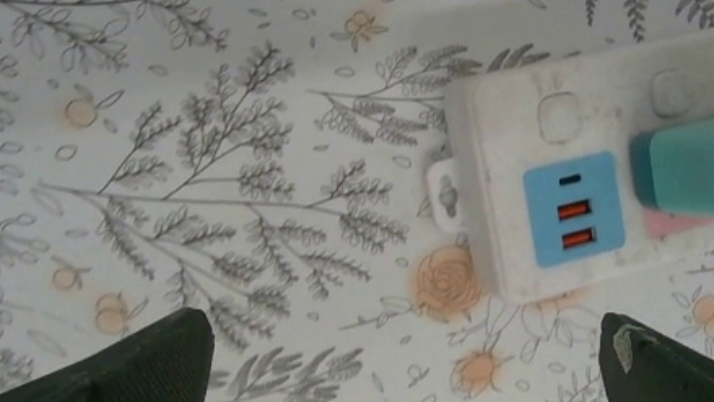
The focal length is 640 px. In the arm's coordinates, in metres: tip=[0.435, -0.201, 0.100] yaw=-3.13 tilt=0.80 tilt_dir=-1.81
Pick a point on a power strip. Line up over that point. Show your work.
Power strip: pixel (534, 129)
Where the gripper would land: (346, 273)
Offset right in the picture ≈ 0.057 m
Offset up in the picture ≈ 0.050 m
Picture right, in the arm's axes = (cos(yaw), sin(yaw)) = (cos(-3.13), sin(-3.13)) = (-1.000, -0.012)
Picture up, in the arm's axes = (-sin(yaw), cos(yaw)) = (0.012, -1.000)
Move = offset right * picture right + offset up * picture up = 0.057 * (-1.000, -0.012) + 0.050 * (0.012, -1.000) = (-0.056, -0.051) m
New position = tip + move = (0.435, -0.201) + (-0.056, -0.051) = (0.379, -0.252) m
Length of the move = sqrt((-0.056)^2 + (-0.051)^2) = 0.076 m
Lined up before moving (within 0.02 m)? 0.076 >= 0.02, so no
